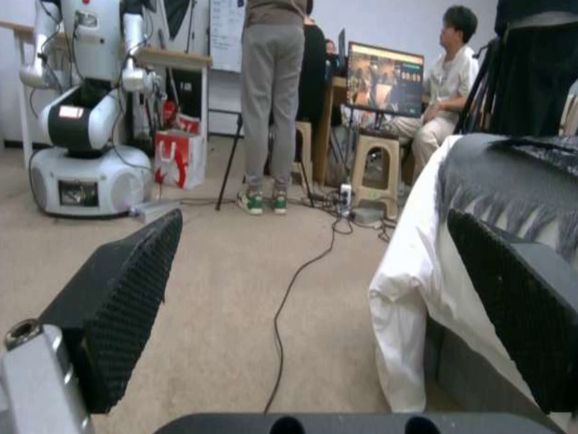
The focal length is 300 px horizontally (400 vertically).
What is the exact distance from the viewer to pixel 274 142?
1.826m

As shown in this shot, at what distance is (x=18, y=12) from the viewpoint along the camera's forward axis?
210.3 centimetres

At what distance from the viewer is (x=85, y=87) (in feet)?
4.780

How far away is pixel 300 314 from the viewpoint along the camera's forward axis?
1.042m

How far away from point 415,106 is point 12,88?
112.62 inches

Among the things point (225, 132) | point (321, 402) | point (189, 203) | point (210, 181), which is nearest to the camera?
point (321, 402)

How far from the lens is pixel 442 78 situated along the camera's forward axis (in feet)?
7.348

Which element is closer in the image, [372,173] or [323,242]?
[323,242]

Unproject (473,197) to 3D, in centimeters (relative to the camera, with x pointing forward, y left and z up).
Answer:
(64.5, -39.7, 3.2)

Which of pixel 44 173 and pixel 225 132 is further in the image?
pixel 225 132

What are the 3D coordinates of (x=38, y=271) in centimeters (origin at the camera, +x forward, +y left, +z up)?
(104.8, 87.6, -14.4)

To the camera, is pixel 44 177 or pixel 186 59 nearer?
pixel 44 177

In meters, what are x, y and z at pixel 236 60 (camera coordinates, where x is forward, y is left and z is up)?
(3.333, 0.576, 1.303)

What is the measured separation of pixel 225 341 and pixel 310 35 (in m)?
1.914

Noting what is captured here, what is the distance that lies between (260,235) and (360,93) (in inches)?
39.73

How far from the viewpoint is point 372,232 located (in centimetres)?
183.3

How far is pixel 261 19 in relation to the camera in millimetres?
1533

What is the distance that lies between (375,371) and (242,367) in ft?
1.237

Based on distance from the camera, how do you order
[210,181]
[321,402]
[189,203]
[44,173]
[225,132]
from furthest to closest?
[225,132], [210,181], [189,203], [44,173], [321,402]

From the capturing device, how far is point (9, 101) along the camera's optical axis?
2.153 m

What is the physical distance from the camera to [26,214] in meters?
1.401

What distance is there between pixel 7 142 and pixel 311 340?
2575mm

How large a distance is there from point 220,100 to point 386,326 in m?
3.072
